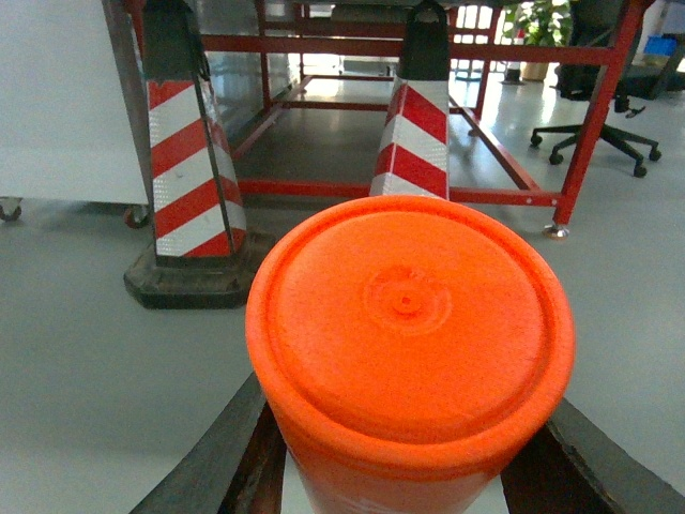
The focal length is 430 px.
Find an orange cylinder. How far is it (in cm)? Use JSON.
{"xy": [409, 343], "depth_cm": 6.2}
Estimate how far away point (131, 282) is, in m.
1.041
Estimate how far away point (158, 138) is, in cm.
94.3
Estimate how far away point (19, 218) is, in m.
1.473
